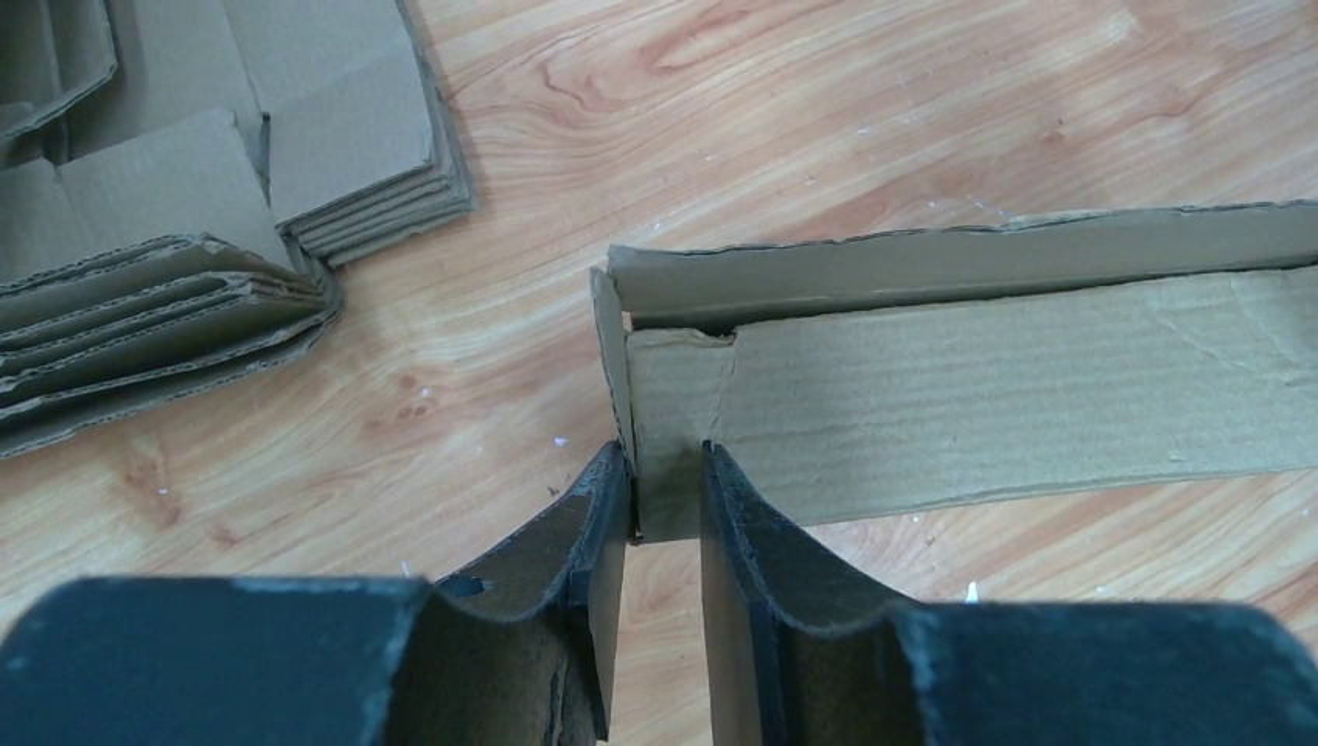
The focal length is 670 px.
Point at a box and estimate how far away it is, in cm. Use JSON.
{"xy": [1059, 353], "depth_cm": 16.2}
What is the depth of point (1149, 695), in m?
0.031
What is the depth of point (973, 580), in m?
0.242
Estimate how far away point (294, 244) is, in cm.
21.7
